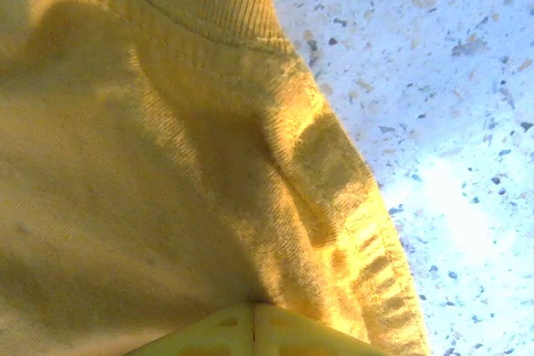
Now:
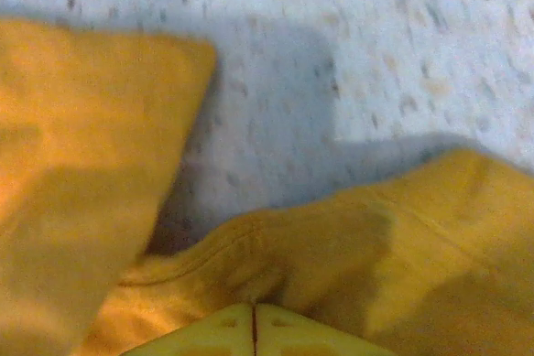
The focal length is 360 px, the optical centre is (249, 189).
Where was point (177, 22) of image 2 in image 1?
out of view
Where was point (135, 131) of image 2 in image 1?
out of view
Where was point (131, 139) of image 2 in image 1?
out of view
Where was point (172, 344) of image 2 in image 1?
on the gripper
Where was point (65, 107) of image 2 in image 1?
out of view
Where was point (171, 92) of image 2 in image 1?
out of view
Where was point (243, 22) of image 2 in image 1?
out of view
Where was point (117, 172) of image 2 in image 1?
out of view
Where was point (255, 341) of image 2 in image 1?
on the gripper
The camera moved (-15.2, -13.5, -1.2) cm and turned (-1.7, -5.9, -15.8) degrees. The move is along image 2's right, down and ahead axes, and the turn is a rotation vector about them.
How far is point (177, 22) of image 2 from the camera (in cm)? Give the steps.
Same point in image 1: out of view, so can't triangulate
Depth by eye ≈ 8.3 cm
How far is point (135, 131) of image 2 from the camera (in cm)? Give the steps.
Same point in image 1: out of view, so can't triangulate
Depth by eye ≈ 8.6 cm
